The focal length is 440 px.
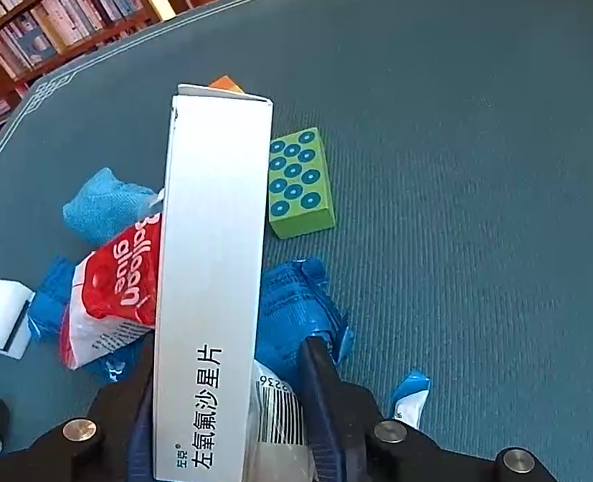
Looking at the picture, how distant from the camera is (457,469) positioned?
0.237ft

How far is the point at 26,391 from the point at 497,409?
0.24 m

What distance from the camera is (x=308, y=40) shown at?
327 millimetres

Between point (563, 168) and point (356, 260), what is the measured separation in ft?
0.37

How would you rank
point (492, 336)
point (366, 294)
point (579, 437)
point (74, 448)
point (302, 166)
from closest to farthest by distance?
point (74, 448)
point (579, 437)
point (492, 336)
point (366, 294)
point (302, 166)

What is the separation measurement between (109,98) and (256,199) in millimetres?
382

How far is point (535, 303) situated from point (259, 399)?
0.376 ft

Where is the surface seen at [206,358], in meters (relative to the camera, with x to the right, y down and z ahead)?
(-0.019, 0.025, 0.091)

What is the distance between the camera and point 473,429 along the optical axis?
0.14 meters

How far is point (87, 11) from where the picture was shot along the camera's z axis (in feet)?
4.04

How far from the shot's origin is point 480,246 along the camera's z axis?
0.585ft

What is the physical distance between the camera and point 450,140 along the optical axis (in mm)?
218

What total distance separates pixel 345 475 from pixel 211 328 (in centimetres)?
4.1

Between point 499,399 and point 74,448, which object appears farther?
point 499,399

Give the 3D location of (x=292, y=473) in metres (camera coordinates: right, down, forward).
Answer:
(0.001, 0.060, 0.104)

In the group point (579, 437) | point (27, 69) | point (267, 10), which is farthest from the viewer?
point (27, 69)

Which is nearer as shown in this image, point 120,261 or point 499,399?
point 499,399

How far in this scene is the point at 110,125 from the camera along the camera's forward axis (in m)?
0.36

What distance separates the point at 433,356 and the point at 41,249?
0.903 feet

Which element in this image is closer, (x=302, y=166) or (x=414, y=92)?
(x=302, y=166)

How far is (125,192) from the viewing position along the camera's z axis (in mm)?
222

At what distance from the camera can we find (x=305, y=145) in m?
0.23

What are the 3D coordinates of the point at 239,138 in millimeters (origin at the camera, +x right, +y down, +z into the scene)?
(-11, -21, 89)
